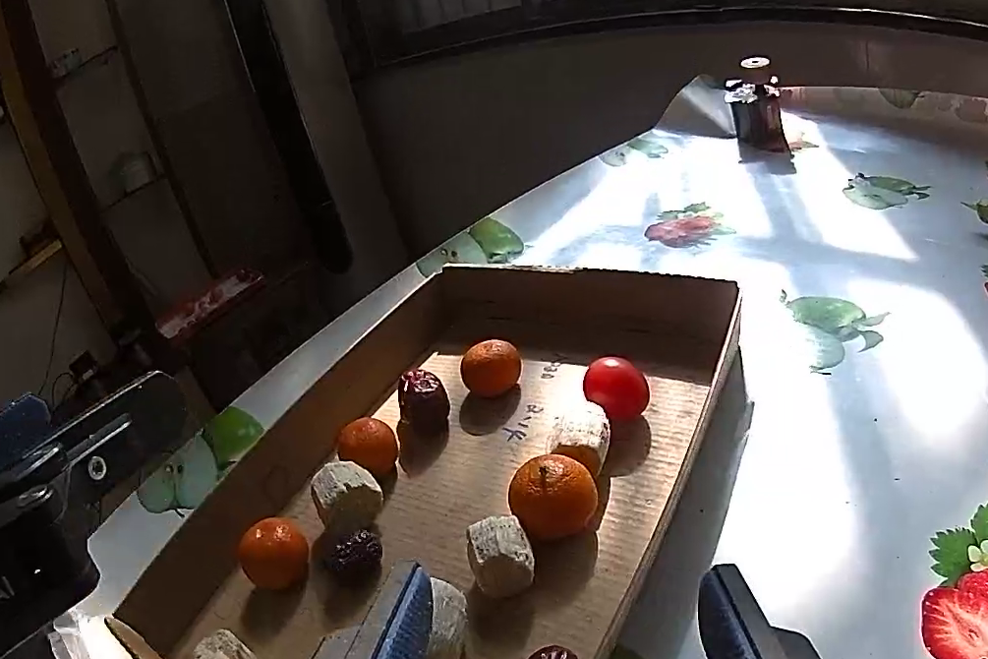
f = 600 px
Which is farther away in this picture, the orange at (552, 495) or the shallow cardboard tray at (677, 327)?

the shallow cardboard tray

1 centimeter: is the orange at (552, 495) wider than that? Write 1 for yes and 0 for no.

1

